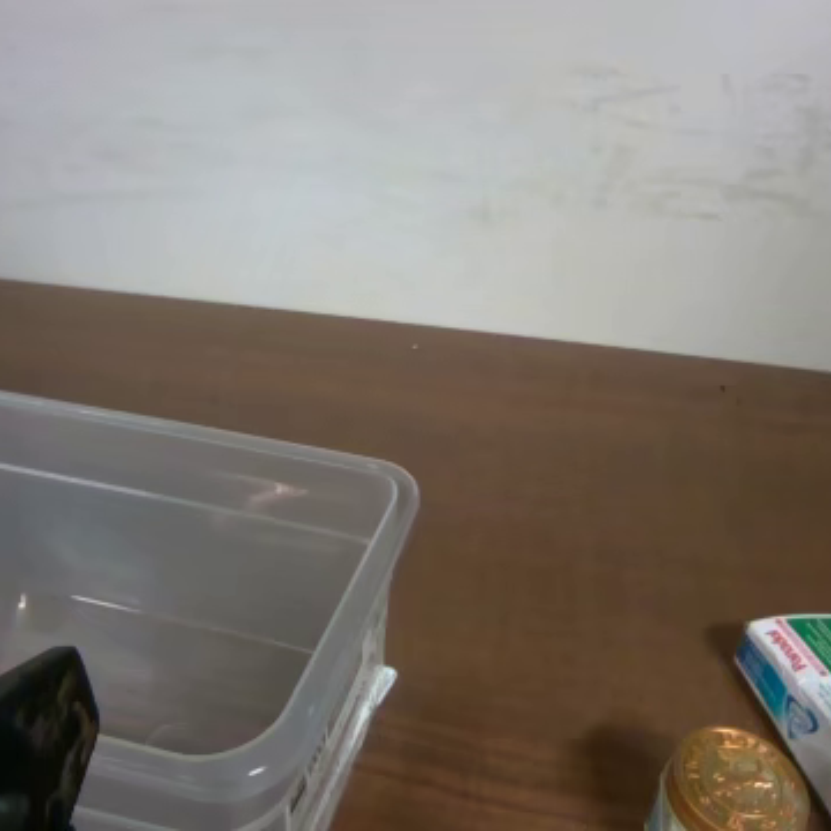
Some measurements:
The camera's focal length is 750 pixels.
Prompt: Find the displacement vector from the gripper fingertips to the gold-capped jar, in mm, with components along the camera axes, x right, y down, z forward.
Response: 83, 76, 125

